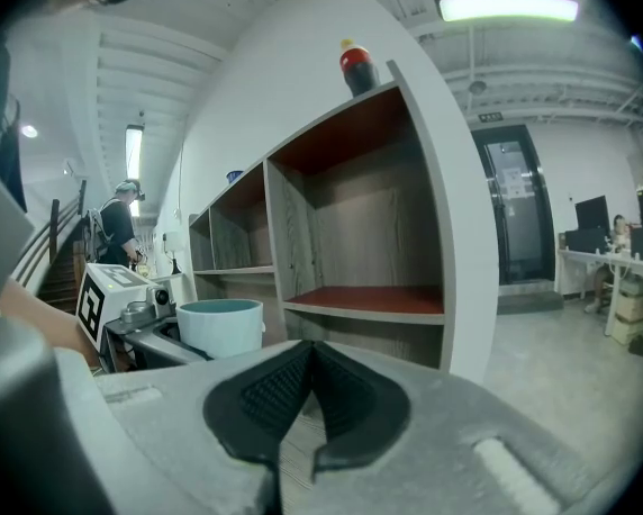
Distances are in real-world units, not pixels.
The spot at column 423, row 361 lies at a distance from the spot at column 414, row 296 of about 0.17 m.
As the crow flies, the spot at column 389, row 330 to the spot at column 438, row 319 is 0.18 m.
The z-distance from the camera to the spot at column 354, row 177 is 0.33 m.
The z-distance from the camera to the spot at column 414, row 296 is 0.23 m.
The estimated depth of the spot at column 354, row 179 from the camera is 0.33 m.
